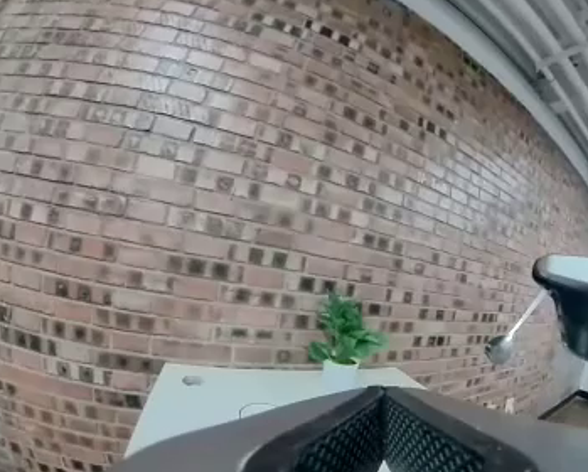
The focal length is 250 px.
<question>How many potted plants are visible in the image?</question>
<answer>One potted plant.</answer>
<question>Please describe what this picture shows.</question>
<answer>The picture shows a green plant in a white pot on a white table before a brick wall, with dark gripper parts at the bottom and a black and white device holding a spoon-like silver utensil at the right.</answer>
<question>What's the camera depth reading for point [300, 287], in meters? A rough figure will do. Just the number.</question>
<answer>0.81</answer>
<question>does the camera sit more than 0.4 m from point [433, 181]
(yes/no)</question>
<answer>yes</answer>
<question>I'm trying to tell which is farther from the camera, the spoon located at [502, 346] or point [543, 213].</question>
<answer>point [543, 213]</answer>
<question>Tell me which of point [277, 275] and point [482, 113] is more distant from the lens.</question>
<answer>point [482, 113]</answer>
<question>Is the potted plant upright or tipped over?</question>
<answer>The potted plant is upright.</answer>
